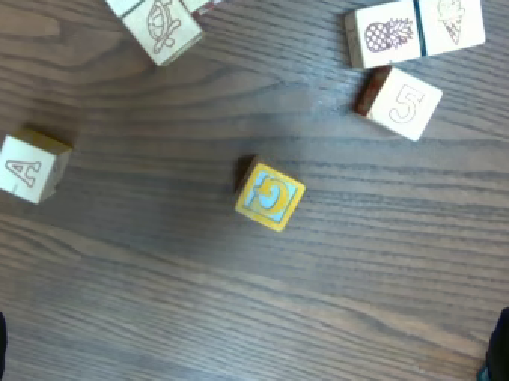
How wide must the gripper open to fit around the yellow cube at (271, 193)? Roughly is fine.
around 3 cm
